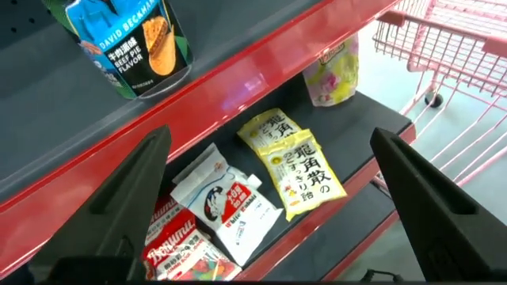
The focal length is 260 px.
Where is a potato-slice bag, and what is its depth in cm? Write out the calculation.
Location: (309, 186)
Edge pixels: (275, 184), (326, 162)
Apparent size = √((326 - 275)² + (184 - 162)²) = 56 px
Physical size ≈ 12.5 cm
Distance from the camera = focal length × physical size / apparent size = 260 × 12.5 / 56 = 58.0 cm
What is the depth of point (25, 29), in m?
0.357
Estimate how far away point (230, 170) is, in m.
0.593
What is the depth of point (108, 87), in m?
0.217
